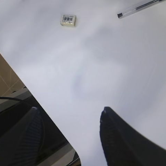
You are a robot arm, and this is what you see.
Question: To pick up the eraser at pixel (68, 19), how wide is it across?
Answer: 1.3 in

